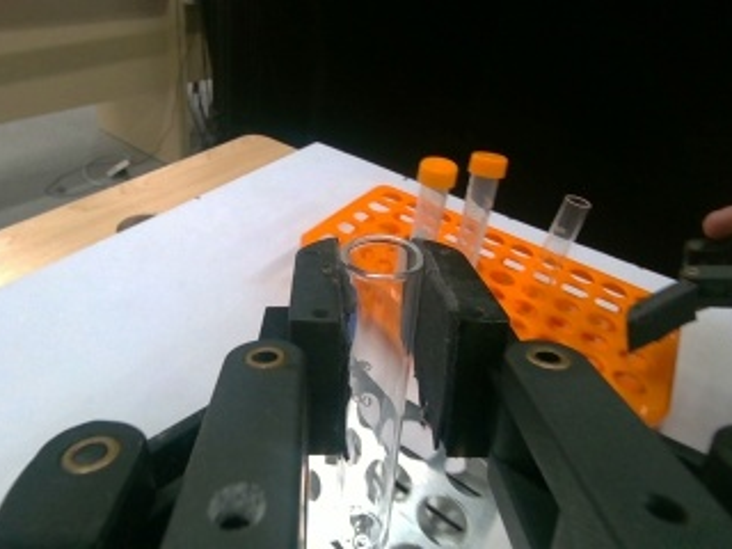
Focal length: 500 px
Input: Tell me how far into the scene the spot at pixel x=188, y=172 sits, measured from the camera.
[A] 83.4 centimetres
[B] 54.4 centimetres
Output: B
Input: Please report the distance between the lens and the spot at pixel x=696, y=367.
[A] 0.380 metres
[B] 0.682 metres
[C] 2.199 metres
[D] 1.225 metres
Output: A
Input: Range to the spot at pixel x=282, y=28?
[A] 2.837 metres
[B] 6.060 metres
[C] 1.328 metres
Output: C
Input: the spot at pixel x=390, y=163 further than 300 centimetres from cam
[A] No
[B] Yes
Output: A
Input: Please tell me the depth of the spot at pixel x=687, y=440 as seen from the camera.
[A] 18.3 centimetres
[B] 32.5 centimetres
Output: B
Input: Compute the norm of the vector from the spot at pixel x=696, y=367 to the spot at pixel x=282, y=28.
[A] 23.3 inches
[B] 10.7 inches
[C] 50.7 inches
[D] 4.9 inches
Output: C
